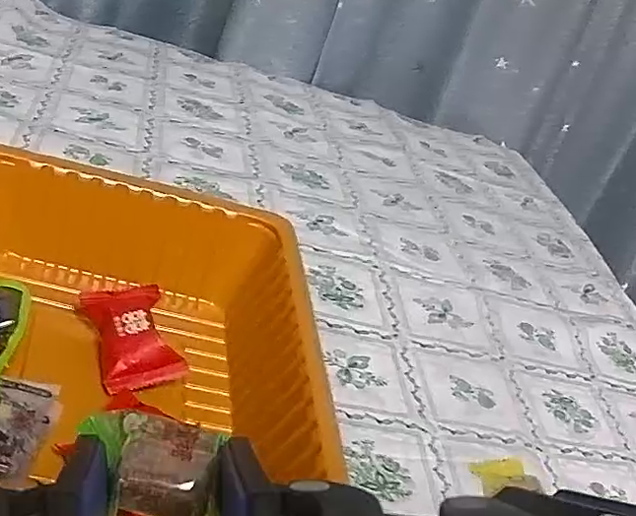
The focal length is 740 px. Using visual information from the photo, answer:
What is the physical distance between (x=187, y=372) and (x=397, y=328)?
0.674 feet

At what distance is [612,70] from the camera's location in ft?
3.651

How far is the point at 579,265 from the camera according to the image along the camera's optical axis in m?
0.800

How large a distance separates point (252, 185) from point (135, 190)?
202 millimetres

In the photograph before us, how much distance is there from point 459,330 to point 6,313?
0.370 m

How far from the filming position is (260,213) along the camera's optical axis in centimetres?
49.3

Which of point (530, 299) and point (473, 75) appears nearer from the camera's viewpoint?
point (530, 299)

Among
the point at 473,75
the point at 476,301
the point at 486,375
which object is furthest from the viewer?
the point at 473,75

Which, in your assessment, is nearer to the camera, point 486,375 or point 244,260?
point 244,260

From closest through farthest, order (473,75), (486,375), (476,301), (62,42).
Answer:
(486,375), (476,301), (62,42), (473,75)

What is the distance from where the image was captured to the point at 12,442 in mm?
311

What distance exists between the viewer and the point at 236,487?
4.64 inches

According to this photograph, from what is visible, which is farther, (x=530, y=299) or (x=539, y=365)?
(x=530, y=299)

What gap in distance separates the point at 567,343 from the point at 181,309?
0.368 m

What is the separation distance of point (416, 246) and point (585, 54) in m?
0.605

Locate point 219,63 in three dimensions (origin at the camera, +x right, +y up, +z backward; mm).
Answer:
(-120, 247, -905)

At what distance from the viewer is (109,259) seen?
469 mm

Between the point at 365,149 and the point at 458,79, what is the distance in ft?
0.938

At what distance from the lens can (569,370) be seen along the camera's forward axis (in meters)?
0.616

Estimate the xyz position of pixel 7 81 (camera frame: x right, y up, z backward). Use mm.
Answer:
(-293, 174, -647)

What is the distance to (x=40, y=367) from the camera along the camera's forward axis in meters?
0.385

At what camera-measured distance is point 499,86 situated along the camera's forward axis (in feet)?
3.374

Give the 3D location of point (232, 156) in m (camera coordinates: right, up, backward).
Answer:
(-0.080, 0.097, -0.689)
